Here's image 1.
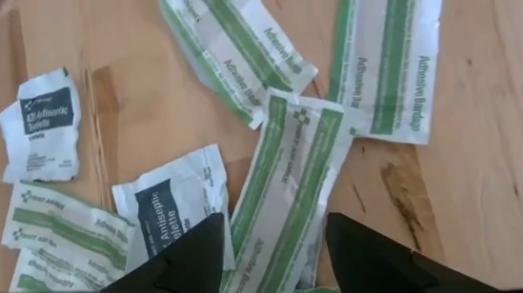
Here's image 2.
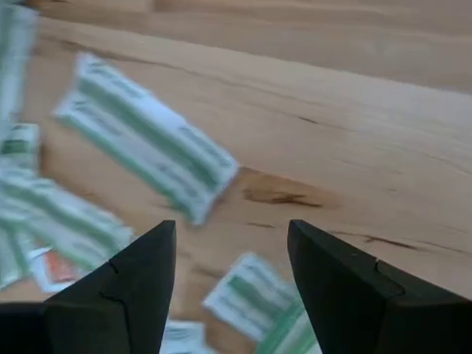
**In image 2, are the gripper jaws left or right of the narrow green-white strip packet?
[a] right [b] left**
[a] right

